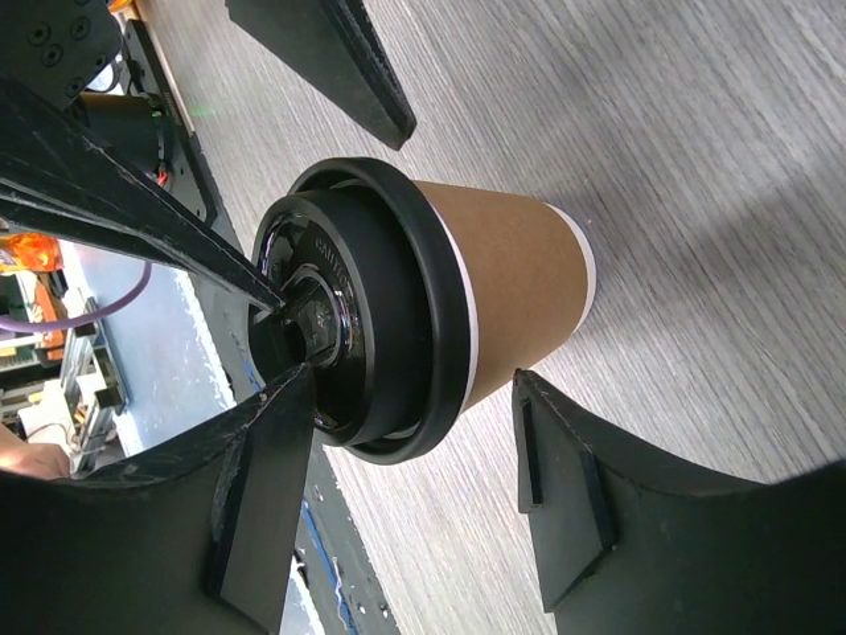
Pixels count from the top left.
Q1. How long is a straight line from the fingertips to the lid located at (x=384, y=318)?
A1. I estimate 1.4 in.

